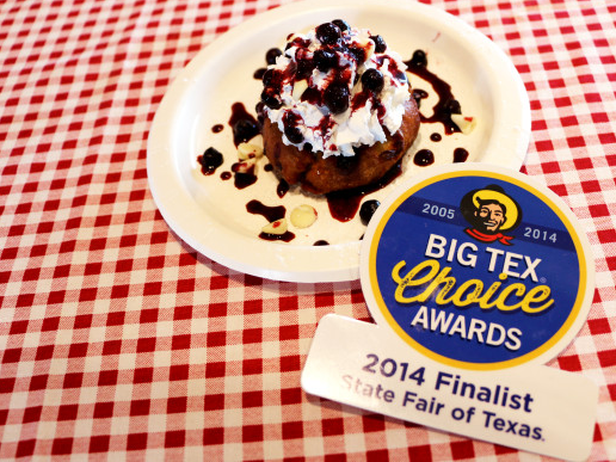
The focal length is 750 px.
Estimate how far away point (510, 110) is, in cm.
43.3
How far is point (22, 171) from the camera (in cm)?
48.1
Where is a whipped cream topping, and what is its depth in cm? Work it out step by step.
Location: (336, 90)
Endpoints: (262, 96), (407, 84)
Size in pixels = sqrt((407 - 262)^2 + (96 - 84)^2) = 145 px
Real size: about 8.2 cm
Depth = focal length * real size / size in pixels = 750 * 8.2 / 145 = 42.4 cm
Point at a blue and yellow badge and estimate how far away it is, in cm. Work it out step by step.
Location: (476, 269)
Endpoints: (364, 240), (591, 297)
Size in pixels = sqrt((591 - 364)^2 + (297 - 240)^2) = 234 px
Real size: about 11.8 cm
Depth = focal length * real size / size in pixels = 750 * 11.8 / 234 = 37.8 cm
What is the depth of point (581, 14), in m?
0.509
